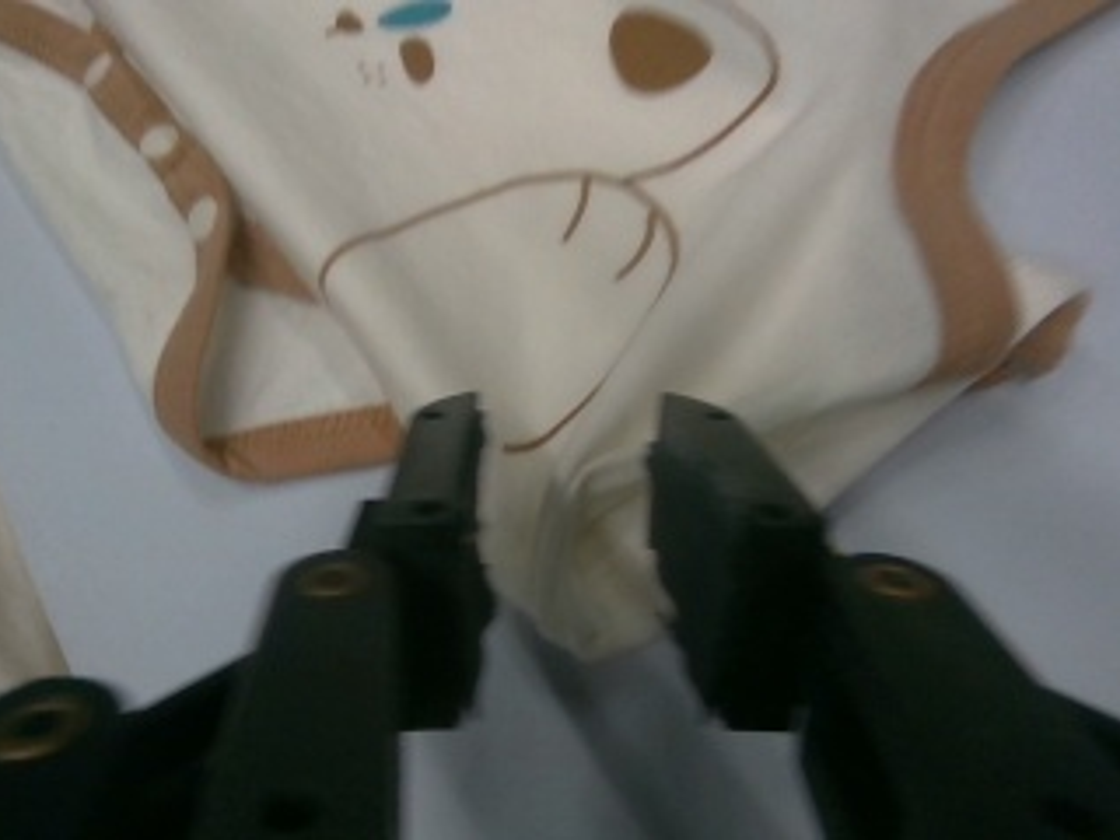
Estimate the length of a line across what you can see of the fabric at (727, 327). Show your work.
Real size: about 17.0 cm
Edges: (117, 327), (1072, 327)
Apparent size = 1072 - 117 = 955 px
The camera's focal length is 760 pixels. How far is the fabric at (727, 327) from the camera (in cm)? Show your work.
Distance from the camera = focal length * real size / apparent size = 760 * 17.0 / 955 = 13.5 cm
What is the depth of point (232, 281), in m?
0.149
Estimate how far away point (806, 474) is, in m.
0.100
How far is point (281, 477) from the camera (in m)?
0.133
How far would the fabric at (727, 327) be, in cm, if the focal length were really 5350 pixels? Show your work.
Distance from the camera = focal length * real size / apparent size = 5350 * 17.0 / 955 = 95.2 cm
